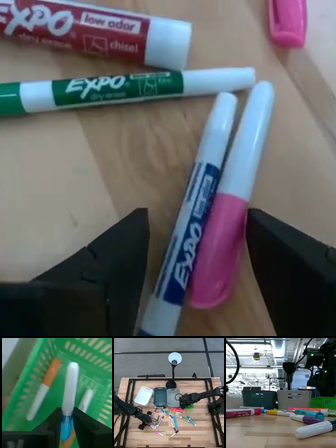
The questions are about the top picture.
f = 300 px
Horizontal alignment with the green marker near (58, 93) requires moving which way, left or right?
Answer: left
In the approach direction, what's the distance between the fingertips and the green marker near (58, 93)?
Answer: 1.4 cm
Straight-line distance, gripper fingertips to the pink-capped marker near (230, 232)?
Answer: 1.2 cm
